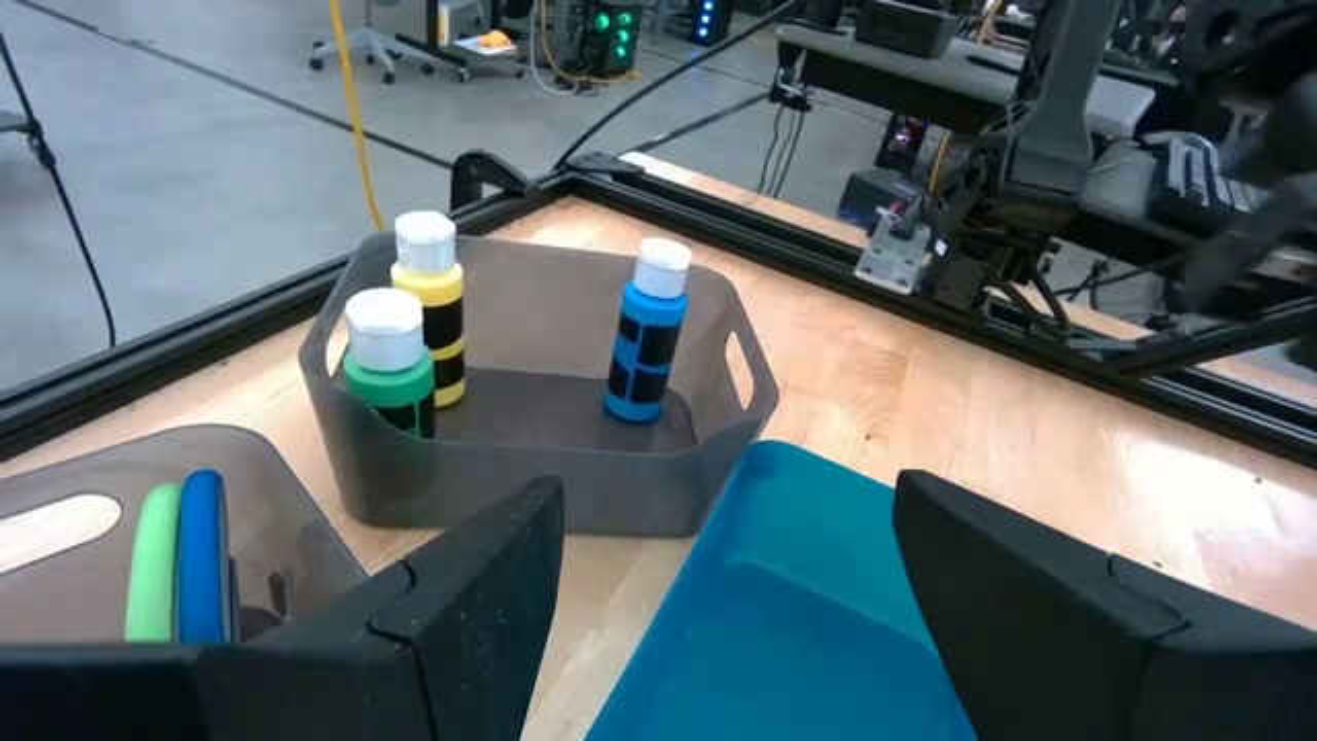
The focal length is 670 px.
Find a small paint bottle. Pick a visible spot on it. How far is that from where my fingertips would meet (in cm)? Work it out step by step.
Where the fingertips would meet: pixel (726, 495), depth ≈ 11.0 cm
Small paint bottle: pixel (385, 361), depth ≈ 25.1 cm
Ahead = object depth - fingertip depth = 25.1 - 11.0 = 14.1 cm
Right of the fingertips ≈ -11.5 cm
Down from the fingertips ≈ -2.6 cm
Distance = sqrt(ahead^2 + right^2 + down^2) = sqrt(14.1^2 + (-11.5)^2 + (-2.6)^2) = 18.4 cm
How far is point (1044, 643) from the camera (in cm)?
7.0
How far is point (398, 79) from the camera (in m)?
3.820
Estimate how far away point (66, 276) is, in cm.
175.9
